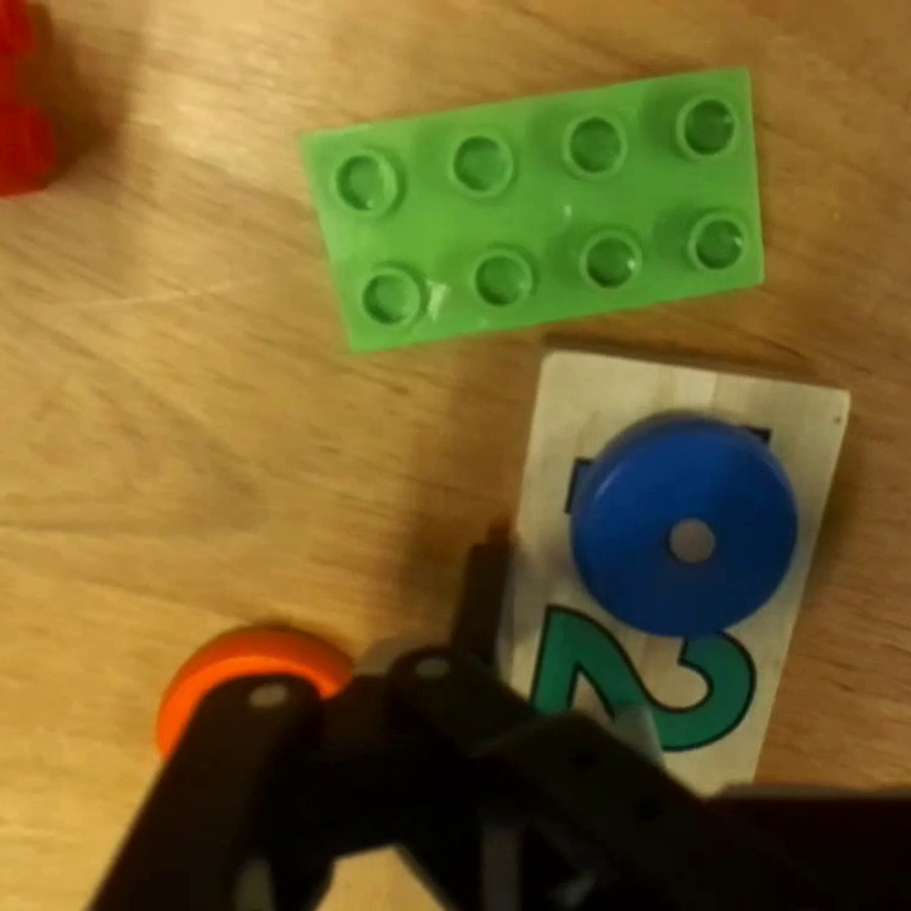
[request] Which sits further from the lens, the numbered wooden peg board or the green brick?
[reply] the numbered wooden peg board
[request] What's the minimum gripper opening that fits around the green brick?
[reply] around 32 millimeters
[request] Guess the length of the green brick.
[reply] around 63 millimeters
